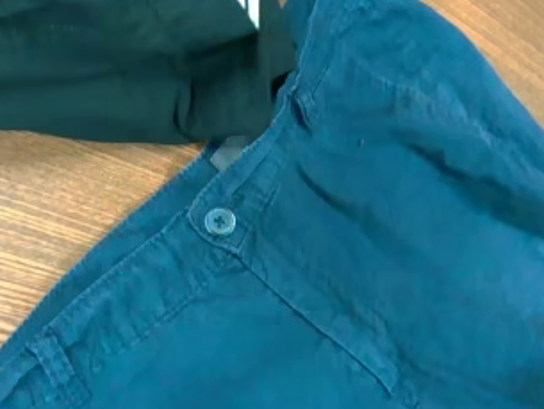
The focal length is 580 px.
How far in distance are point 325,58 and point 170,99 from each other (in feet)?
0.439

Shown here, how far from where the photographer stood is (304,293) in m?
0.364

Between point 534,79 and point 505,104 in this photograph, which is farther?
point 534,79

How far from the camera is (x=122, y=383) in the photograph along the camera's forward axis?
0.995 ft

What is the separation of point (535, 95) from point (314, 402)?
0.342m

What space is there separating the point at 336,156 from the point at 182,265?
12.9 cm

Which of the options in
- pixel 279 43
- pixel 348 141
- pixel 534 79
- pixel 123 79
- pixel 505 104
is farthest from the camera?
pixel 534 79

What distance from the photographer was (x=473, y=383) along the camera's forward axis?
15.96 inches

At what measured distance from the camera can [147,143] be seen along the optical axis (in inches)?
12.96

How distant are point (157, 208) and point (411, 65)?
220 millimetres

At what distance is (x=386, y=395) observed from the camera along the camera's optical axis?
1.237 feet

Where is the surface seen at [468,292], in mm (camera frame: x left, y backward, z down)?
(-141, -420, 62)

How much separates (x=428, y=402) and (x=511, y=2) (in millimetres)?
361

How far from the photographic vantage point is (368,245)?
15.48 inches

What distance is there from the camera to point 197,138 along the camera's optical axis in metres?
0.331

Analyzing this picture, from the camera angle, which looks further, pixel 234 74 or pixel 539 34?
pixel 539 34

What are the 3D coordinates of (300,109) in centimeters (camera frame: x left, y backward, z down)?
(-1.9, -37.4, -6.2)

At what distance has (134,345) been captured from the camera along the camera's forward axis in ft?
1.014

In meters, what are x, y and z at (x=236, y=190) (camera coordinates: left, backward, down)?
(0.021, -0.348, -0.009)

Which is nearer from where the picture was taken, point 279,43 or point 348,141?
point 279,43

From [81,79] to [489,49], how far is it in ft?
1.200

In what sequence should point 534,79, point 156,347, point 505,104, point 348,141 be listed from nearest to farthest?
point 156,347, point 348,141, point 505,104, point 534,79

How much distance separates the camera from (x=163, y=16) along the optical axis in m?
0.269
